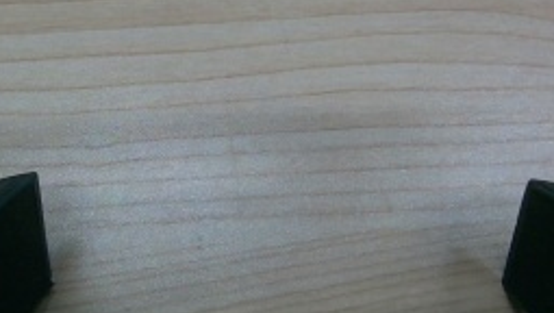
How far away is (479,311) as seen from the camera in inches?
3.82

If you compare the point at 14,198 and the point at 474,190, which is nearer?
the point at 14,198

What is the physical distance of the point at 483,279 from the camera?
10.0 centimetres

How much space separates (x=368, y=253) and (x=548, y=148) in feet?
0.170

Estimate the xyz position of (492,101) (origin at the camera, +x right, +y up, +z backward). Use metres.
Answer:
(0.052, 0.013, -0.122)

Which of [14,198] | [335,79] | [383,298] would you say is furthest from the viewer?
[335,79]

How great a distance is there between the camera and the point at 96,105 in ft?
0.366

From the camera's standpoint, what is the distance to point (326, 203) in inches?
4.14

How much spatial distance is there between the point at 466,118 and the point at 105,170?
0.086m

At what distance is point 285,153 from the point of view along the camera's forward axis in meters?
0.110

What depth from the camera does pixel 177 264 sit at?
0.314 ft

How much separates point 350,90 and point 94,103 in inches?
2.48

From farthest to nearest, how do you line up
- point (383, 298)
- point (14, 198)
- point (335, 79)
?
point (335, 79) > point (383, 298) > point (14, 198)

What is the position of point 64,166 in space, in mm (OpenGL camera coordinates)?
(-49, -2, -104)

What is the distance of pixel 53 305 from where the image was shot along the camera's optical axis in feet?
0.294

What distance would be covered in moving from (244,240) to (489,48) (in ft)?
0.271

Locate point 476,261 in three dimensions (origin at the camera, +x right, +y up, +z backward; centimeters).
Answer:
(4.2, -2.2, -10.2)

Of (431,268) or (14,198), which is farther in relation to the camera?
(431,268)

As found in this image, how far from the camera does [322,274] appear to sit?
3.84 inches

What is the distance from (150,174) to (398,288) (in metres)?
0.058

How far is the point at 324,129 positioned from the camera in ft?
0.373

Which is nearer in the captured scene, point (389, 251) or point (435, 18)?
point (389, 251)
